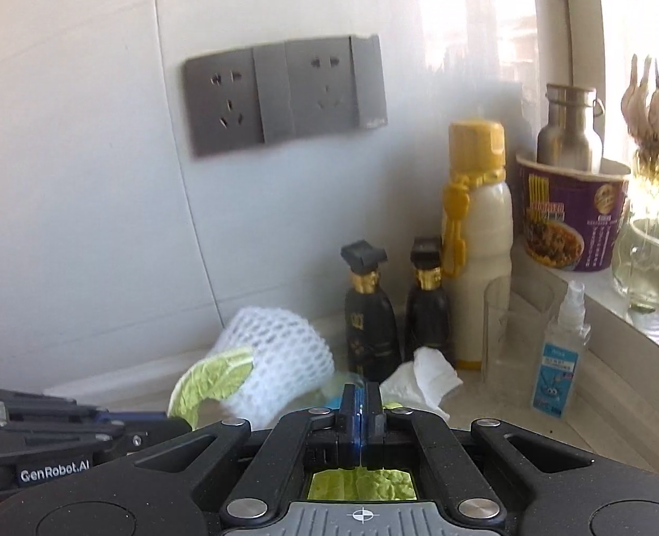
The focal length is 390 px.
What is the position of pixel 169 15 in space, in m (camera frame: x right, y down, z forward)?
(-0.146, -0.222, 0.277)

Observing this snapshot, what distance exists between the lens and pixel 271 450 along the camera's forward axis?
0.238ft

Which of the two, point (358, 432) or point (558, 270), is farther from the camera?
point (558, 270)

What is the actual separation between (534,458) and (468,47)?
15.59 inches

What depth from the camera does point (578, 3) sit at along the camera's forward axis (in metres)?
0.31

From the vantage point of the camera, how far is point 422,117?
365 mm

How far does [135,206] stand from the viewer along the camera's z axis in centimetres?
33.7

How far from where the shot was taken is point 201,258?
1.212 feet

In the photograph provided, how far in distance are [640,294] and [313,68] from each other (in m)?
0.35

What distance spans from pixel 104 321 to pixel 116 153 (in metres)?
0.17

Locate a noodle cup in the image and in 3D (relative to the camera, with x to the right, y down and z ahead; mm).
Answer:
[571, 217], at (223, -50, 318)

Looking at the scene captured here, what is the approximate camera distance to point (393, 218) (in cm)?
39.9

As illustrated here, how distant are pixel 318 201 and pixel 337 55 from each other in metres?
0.14

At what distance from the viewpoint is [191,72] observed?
30.2cm

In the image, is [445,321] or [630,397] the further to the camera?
[445,321]

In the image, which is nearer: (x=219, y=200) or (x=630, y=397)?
(x=630, y=397)

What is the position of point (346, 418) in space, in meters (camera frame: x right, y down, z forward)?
(0.004, 0.038, 0.094)

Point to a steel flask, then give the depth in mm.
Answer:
[571, 132], 324 mm

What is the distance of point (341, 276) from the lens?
1.345 feet
